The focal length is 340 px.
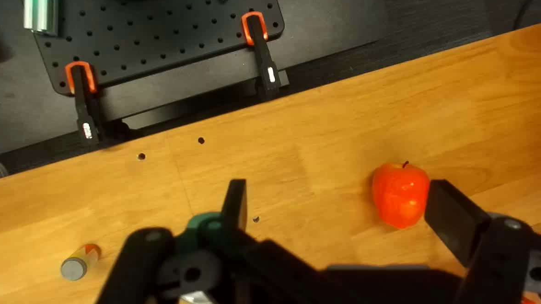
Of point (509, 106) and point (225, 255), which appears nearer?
point (225, 255)

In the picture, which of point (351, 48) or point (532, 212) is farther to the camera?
point (532, 212)

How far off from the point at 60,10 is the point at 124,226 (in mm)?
285

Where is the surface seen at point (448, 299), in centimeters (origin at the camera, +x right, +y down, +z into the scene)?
(4.4, 3.7, 8.3)

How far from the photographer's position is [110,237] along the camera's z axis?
1.480ft

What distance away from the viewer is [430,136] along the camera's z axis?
19.50 inches

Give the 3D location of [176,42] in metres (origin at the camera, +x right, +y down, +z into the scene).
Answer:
(-0.123, -0.143, 0.444)

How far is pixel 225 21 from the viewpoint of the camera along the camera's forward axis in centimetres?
45.0

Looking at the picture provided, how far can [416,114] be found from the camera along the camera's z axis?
19.37 inches

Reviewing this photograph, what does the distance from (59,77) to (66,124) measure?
0.196ft

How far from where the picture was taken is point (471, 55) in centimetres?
50.1

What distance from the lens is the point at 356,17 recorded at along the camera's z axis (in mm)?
477

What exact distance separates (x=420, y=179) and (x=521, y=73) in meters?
0.260

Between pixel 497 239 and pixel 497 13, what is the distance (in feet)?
5.393

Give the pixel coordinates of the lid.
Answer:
(197,298)

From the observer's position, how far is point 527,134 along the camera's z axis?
51.4 centimetres

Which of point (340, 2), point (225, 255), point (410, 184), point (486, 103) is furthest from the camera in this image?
point (486, 103)

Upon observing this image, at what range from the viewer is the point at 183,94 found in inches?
17.93
